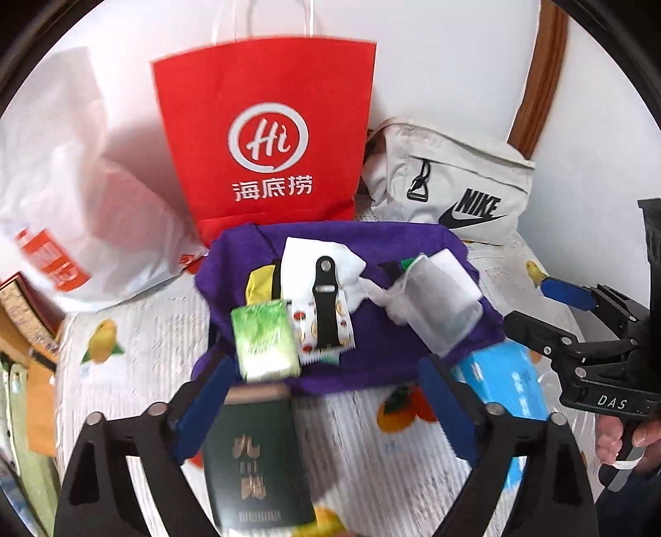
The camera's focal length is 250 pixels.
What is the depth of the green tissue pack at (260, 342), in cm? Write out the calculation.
True size ≈ 6.0 cm
Edge pixels: (235, 346), (298, 337)
Apparent size = sqrt((298 - 235)^2 + (346 - 337)^2) = 64 px
Depth = focal length * true size / apparent size = 250 * 6.0 / 64 = 23.4 cm
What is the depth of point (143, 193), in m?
0.23
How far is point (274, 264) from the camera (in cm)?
28.9
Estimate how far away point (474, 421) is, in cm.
6.1
